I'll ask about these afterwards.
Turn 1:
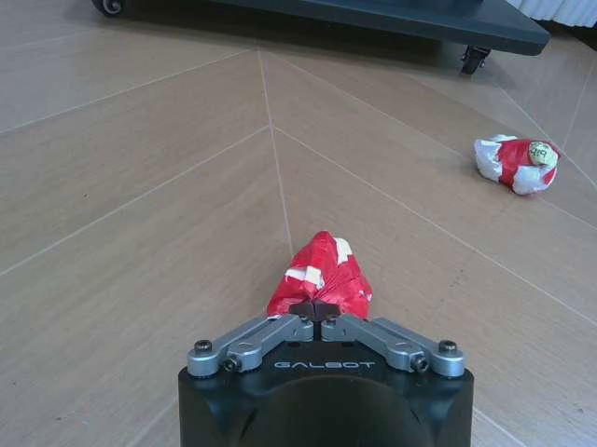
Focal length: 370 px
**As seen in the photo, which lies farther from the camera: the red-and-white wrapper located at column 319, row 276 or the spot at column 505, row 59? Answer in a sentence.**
Checking the red-and-white wrapper located at column 319, row 276 against the spot at column 505, row 59, the farther from the camera turns out to be the spot at column 505, row 59.

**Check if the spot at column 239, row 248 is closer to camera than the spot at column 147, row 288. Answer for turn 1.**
Nope.

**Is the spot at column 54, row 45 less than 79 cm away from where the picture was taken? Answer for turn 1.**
Yep.

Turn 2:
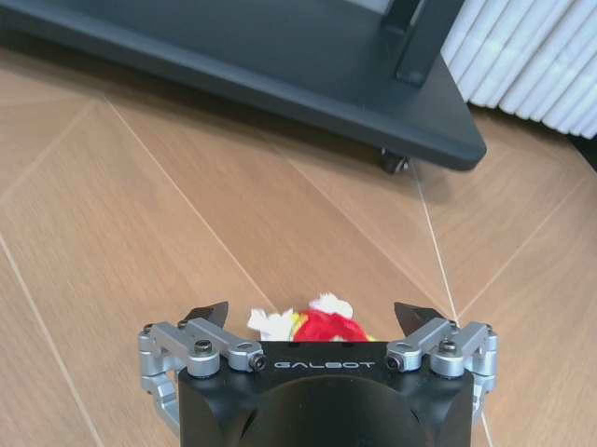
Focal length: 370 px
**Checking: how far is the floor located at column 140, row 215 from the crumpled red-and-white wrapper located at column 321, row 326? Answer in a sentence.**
The floor located at column 140, row 215 and the crumpled red-and-white wrapper located at column 321, row 326 sit about 18.6 cm from each other.

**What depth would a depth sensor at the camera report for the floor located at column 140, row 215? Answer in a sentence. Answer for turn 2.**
The floor located at column 140, row 215 appears at a camera distance of 31.8 cm.

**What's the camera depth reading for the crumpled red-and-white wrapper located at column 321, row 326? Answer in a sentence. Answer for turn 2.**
The crumpled red-and-white wrapper located at column 321, row 326 lies at roughly 24.3 cm from the camera.

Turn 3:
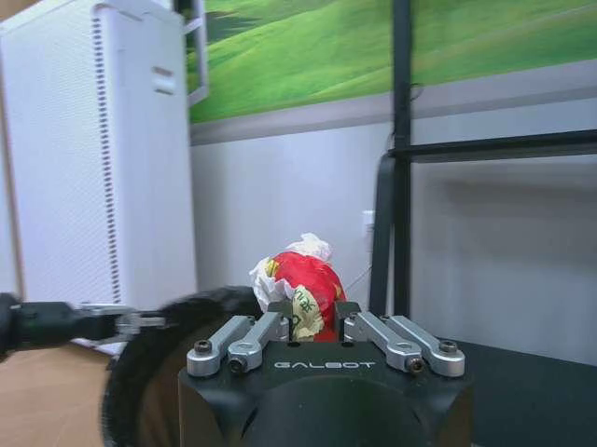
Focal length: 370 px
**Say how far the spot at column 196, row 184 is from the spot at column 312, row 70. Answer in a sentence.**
The estimated distance from the spot at column 312, row 70 to the spot at column 196, row 184 is 63.7 cm.

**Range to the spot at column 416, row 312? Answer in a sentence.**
Measured from the camera, the spot at column 416, row 312 is 106.9 cm away.

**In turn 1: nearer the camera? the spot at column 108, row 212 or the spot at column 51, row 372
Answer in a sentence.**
Of the spot at column 108, row 212 and the spot at column 51, row 372, the camera is closer to the spot at column 51, row 372.

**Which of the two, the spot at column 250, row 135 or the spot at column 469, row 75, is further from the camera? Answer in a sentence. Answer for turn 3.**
As for the spot at column 250, row 135 and the spot at column 469, row 75, the farther away is the spot at column 250, row 135.

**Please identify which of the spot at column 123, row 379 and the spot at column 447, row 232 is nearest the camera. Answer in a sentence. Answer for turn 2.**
For the spot at column 123, row 379 versus the spot at column 447, row 232, closer to the camera is the spot at column 123, row 379.

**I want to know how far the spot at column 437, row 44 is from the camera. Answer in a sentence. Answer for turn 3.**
The spot at column 437, row 44 sits 97.1 cm from the camera.

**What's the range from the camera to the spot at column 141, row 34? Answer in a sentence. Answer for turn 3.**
The spot at column 141, row 34 has a depth from the camera of 101.9 cm.

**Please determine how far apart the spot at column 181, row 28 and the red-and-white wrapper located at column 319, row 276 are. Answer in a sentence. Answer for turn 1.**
As the crow flies, the spot at column 181, row 28 to the red-and-white wrapper located at column 319, row 276 is 47.6 cm.

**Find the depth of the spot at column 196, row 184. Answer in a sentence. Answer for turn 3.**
The spot at column 196, row 184 sits 146.8 cm from the camera.

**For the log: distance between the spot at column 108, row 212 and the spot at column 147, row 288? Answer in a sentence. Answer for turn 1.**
In the real scene, the spot at column 108, row 212 and the spot at column 147, row 288 are separated by 7.8 cm, point to point.

